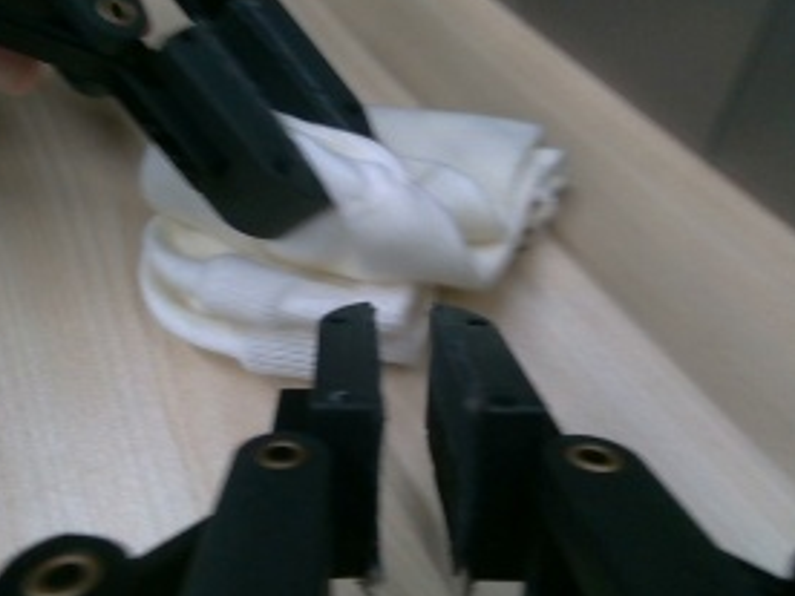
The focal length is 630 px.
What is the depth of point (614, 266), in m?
0.145
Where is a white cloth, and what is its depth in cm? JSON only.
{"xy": [445, 191], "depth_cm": 11.5}
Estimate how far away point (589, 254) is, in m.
0.147
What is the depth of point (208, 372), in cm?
14.4
